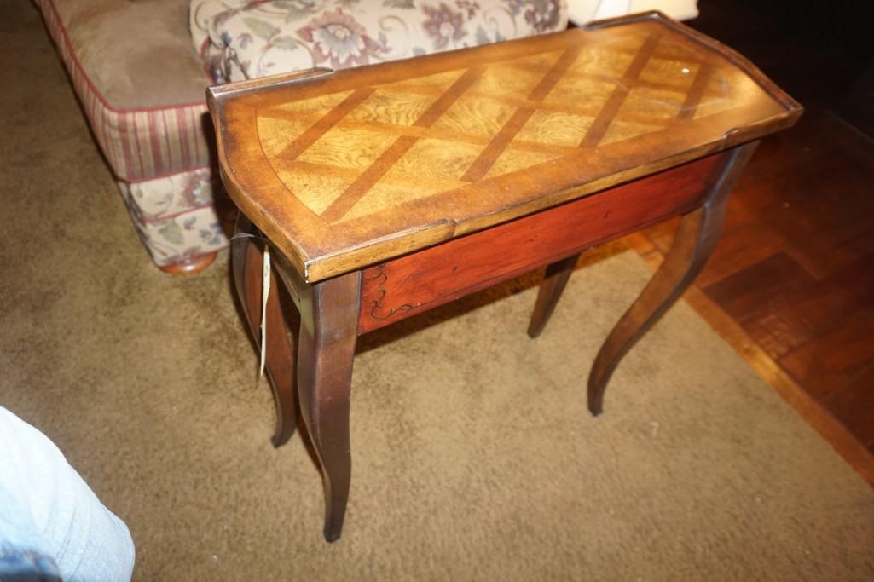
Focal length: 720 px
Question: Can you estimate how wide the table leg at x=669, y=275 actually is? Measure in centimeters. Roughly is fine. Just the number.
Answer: 5

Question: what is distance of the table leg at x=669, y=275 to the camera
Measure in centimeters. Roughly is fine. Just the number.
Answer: 99

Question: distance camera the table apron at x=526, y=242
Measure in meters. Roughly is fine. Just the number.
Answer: 0.77

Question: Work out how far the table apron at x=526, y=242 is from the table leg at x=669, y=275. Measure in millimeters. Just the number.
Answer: 324

